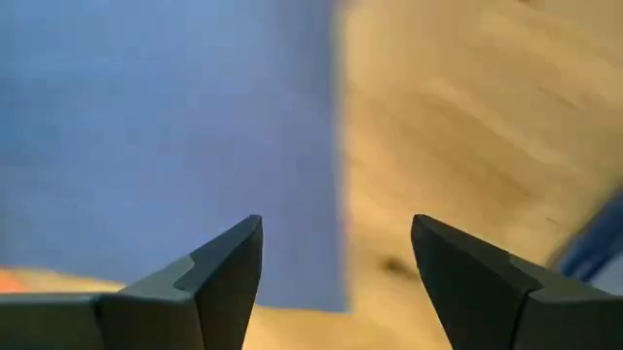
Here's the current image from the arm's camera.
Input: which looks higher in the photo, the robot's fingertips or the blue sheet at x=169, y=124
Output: The blue sheet at x=169, y=124.
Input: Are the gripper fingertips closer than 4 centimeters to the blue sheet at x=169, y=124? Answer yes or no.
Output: No.
